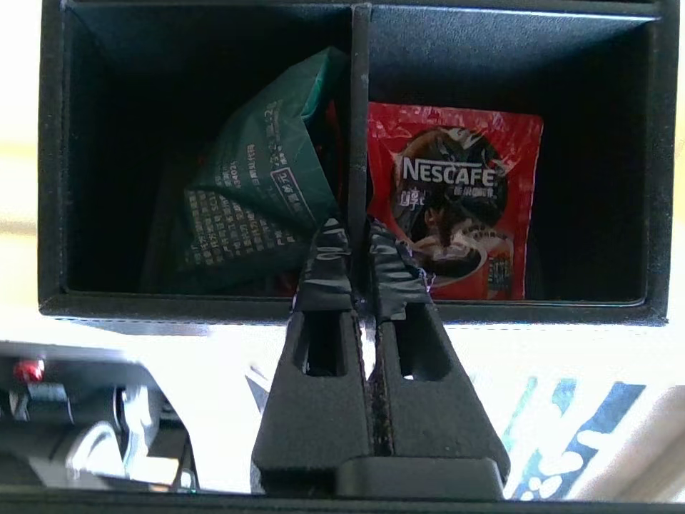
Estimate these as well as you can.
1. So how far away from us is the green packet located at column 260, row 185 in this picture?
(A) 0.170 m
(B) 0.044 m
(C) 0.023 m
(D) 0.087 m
A
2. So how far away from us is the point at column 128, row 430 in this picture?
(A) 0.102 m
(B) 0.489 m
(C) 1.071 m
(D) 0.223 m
B
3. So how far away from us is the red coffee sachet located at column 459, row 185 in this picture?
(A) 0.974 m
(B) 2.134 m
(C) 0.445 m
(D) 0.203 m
D
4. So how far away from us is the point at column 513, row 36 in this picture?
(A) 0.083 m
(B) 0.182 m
B
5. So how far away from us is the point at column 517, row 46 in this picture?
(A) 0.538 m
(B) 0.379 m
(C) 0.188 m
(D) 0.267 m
C
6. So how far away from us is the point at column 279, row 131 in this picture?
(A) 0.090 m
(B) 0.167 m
B
